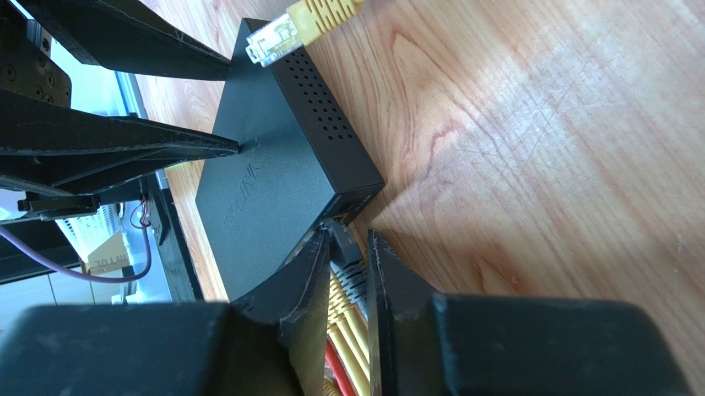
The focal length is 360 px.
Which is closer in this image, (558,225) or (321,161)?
(558,225)

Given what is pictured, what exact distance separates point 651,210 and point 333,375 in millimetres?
156

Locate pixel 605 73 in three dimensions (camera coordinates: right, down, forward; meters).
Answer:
(0.059, -0.029, 0.081)

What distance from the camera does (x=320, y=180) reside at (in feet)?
0.441

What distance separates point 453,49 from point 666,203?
0.069 meters

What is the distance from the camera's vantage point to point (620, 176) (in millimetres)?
82

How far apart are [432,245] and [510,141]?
0.047 m

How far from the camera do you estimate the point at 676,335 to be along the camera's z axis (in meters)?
0.079

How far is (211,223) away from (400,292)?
0.195 metres

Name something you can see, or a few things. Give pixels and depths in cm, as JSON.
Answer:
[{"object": "switch", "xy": [273, 181], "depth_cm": 16.4}, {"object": "grey plug", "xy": [346, 251], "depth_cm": 14.5}]

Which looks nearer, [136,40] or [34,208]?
[136,40]

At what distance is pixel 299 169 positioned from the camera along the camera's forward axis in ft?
0.476

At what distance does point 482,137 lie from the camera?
0.108m

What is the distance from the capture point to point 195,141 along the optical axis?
162mm

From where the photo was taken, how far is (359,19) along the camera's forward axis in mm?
139

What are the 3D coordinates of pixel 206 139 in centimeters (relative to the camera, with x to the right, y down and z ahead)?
(-6.7, -2.7, 16.7)

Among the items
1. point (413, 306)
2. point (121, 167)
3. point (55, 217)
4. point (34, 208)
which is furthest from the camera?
point (55, 217)

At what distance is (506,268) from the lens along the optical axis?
108 millimetres
